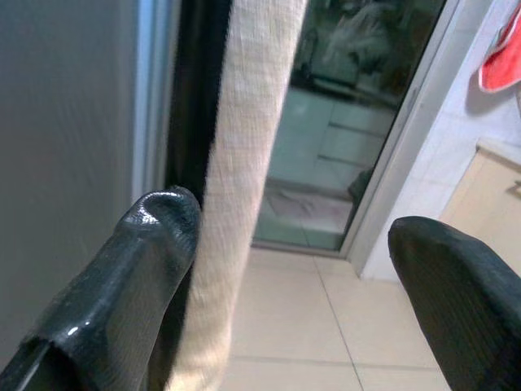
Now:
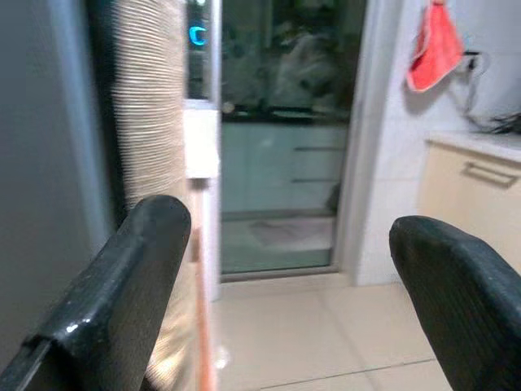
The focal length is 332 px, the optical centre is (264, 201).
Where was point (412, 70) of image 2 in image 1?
[485, 65]
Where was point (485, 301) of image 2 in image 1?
on the gripper
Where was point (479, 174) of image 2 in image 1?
out of view
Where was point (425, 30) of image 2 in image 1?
[517, 20]
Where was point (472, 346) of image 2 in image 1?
on the gripper
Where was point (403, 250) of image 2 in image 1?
on the gripper
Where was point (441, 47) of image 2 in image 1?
out of view
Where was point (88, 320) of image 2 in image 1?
on the gripper
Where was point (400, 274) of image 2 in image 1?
on the gripper
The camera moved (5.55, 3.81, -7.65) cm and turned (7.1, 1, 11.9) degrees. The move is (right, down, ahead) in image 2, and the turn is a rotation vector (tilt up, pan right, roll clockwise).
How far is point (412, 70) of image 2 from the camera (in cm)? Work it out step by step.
In image 1: (485, 65)
Lens distortion: small
With the camera's turn undone = (485, 65) rotated by (-7.1, -1, -11.9) degrees = (440, 73)
Shift in x = 440 - 412 = 28 px
Pixels from centre = 440 - 264 = 176 px
Depth = (focal length * move right - pixels from centre * move ahead) / shift = (332 * 5.55 - 176 * (-7.65)) / 28 = (1842.6 - (-1346.4)) / 28 = 3189 / 28 = 113.9 cm
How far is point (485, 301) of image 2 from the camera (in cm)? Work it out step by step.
In image 1: it moves with the camera, so can't triangulate
Depth ~ 6.2 cm
